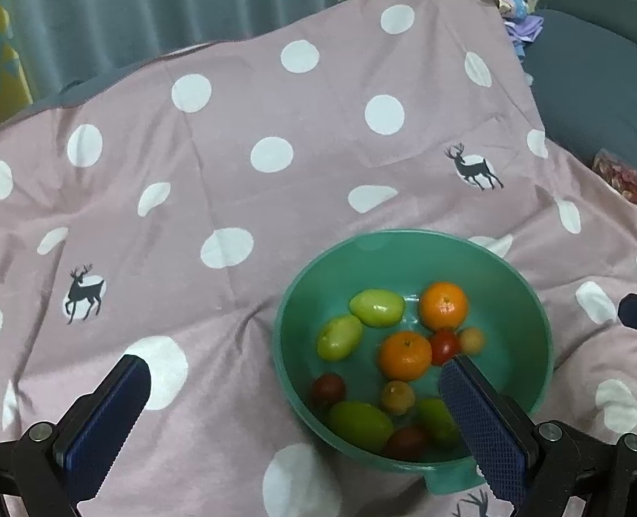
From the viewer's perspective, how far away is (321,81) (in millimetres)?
541

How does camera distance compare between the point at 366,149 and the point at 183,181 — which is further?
the point at 366,149

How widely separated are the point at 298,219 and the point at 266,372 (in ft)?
0.752

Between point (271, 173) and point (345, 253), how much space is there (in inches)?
10.48

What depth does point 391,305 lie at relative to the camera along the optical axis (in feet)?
1.009

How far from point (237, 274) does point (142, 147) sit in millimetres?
305

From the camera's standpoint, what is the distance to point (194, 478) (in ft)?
0.725

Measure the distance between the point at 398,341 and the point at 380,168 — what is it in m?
0.322

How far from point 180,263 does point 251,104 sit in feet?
0.986

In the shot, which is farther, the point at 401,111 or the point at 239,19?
the point at 239,19

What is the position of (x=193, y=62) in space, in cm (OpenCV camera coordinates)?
(-21.0, -33.8, 50.2)

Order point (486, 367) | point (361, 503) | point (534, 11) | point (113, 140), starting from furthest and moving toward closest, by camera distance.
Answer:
point (534, 11) → point (113, 140) → point (486, 367) → point (361, 503)

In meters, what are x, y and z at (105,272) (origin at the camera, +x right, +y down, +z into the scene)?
(-0.277, 0.019, 0.393)

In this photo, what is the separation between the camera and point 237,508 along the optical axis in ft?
0.668

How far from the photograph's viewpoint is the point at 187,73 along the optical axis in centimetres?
50.0

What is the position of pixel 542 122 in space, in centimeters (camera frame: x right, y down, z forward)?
(43.8, -25.9, 53.5)

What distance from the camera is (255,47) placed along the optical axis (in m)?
0.529

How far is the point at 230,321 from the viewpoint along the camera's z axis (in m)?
0.302

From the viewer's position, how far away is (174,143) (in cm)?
51.3

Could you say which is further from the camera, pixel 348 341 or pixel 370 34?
pixel 370 34

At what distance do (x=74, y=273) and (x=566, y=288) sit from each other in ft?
2.074

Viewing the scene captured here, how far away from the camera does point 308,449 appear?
213 millimetres

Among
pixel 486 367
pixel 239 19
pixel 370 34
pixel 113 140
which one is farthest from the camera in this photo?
pixel 239 19
